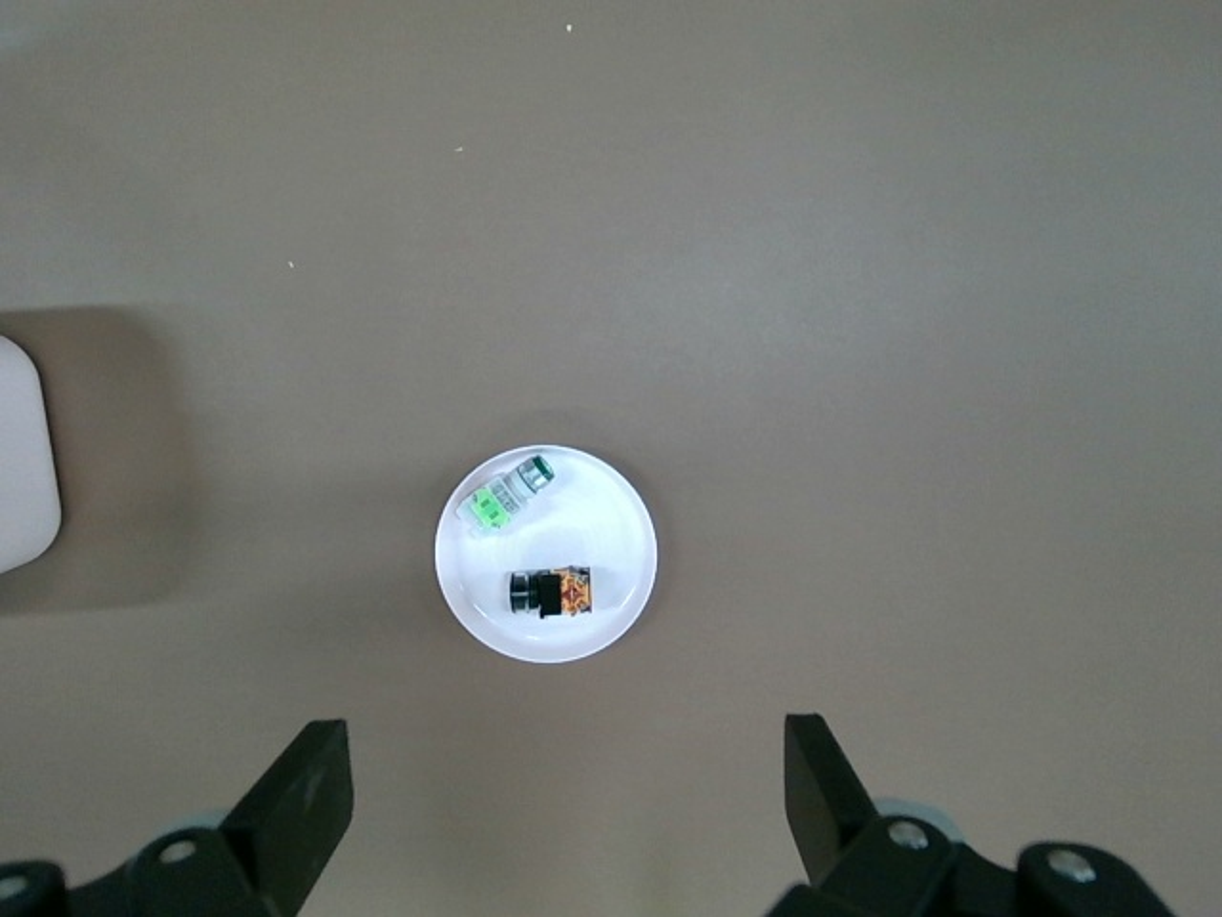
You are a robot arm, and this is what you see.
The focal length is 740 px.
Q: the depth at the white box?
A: approximately 58.0 cm
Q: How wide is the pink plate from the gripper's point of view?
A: approximately 18.6 cm
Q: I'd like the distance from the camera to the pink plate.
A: approximately 62.5 cm
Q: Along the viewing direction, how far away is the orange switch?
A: approximately 60.6 cm
